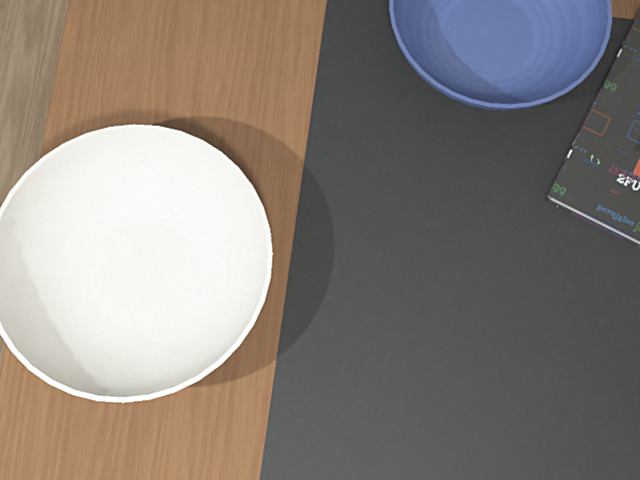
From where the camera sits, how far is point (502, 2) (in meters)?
0.66

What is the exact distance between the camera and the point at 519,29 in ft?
2.16

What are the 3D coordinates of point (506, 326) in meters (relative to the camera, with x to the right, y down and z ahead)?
(0.135, 0.063, 0.596)

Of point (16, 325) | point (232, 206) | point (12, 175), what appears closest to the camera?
point (16, 325)

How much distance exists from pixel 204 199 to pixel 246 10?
170 millimetres

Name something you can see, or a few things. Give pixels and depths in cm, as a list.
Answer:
- bowl (131, 263): 60.4 cm

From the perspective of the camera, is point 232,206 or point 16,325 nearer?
point 16,325

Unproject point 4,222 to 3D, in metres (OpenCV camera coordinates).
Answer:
(-0.216, -0.012, 0.563)

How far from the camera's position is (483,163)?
2.068ft

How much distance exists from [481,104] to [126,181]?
0.871ft

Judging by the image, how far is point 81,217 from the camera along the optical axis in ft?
1.98

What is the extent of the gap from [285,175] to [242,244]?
7.2 centimetres

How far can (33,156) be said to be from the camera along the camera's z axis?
1473mm

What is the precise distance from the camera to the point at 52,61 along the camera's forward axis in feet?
5.00

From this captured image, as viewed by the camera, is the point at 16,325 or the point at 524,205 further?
the point at 524,205

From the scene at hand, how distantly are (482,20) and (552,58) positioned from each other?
64 mm

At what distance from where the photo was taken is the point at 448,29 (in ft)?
2.15

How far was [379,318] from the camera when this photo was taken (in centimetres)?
59.7
